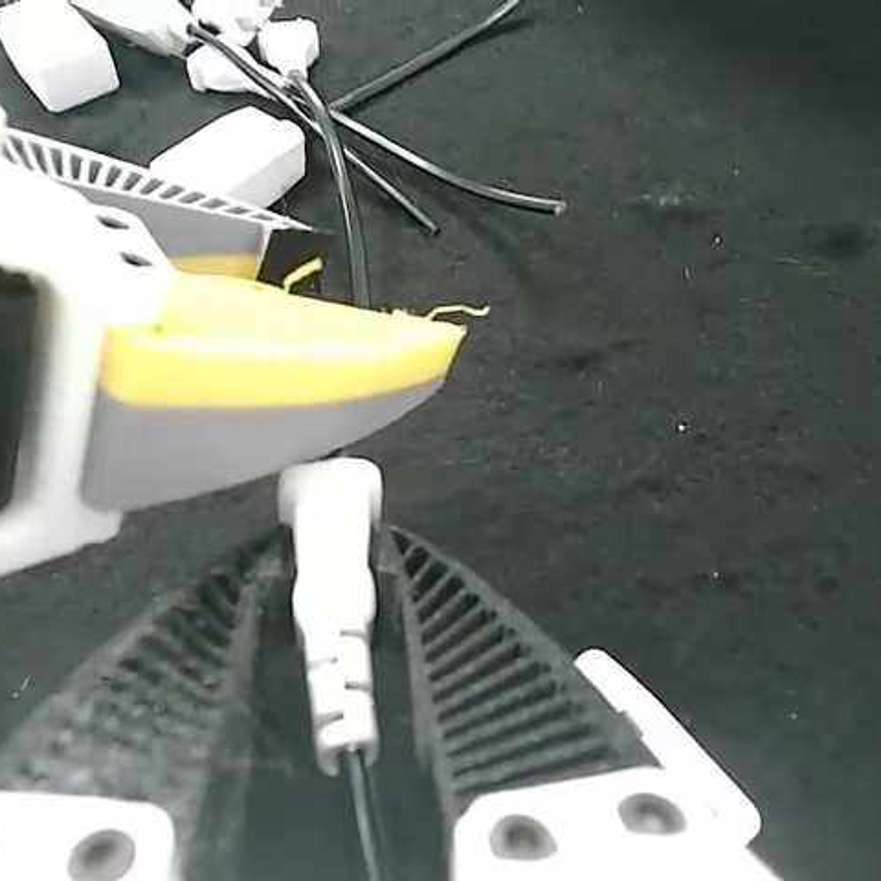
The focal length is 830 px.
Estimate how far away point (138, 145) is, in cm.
32.1
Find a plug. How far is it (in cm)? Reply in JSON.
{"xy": [289, 44], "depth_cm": 34.4}
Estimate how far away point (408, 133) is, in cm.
32.4
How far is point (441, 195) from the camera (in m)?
0.304
